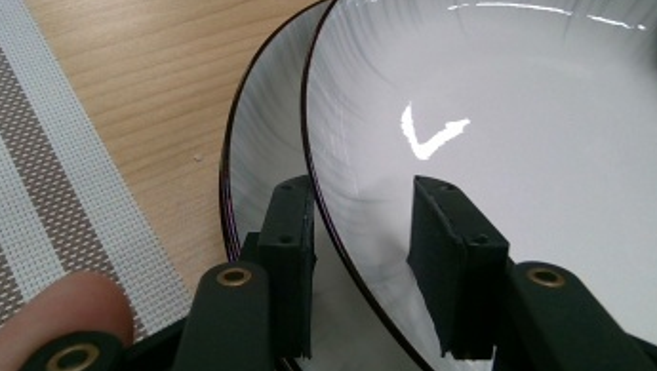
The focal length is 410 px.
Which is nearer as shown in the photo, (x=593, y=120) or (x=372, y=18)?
(x=372, y=18)

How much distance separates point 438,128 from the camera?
0.164m

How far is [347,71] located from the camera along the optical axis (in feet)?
0.442

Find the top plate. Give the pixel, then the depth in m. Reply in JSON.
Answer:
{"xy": [517, 103], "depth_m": 0.178}

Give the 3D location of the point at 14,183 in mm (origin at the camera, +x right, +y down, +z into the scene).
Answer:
(-97, -1, 126)

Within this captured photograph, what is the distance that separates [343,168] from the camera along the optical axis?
125mm

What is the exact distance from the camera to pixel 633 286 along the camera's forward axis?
15.0 cm

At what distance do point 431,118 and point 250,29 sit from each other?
0.091 meters

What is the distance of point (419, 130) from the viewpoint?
0.161 meters

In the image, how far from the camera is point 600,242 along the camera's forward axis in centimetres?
15.8

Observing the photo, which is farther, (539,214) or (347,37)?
(539,214)

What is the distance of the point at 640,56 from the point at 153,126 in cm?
19.8

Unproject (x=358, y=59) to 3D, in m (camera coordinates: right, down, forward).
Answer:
(0.010, -0.043, 0.141)

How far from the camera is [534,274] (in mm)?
69

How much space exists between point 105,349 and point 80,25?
0.513ft

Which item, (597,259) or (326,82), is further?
(597,259)

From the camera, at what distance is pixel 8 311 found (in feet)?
0.357
